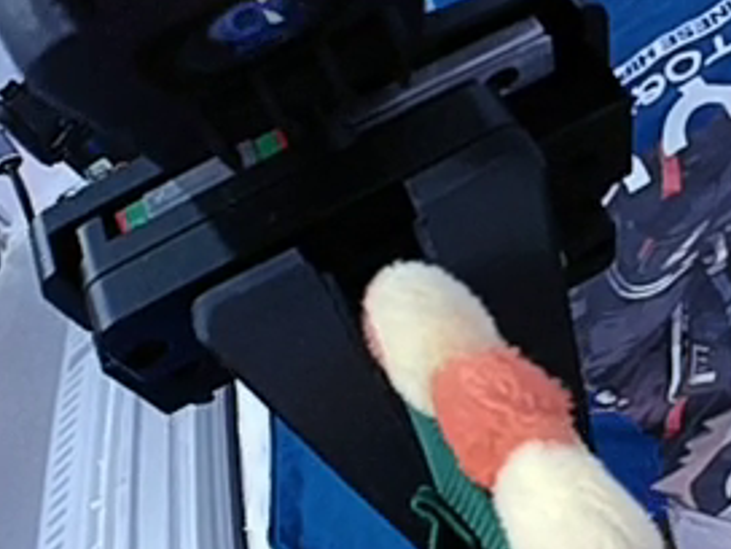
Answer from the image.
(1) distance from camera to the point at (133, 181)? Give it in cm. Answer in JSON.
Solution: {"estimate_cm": 14.4}
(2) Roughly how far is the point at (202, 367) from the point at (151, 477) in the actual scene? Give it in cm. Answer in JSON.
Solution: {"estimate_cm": 28.1}
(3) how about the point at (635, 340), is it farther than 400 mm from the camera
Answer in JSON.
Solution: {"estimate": false}
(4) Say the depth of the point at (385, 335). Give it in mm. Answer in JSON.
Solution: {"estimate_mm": 102}
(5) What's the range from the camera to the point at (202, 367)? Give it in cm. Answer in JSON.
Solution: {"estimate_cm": 15.2}
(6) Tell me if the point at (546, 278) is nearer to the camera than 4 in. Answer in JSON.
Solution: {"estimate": false}
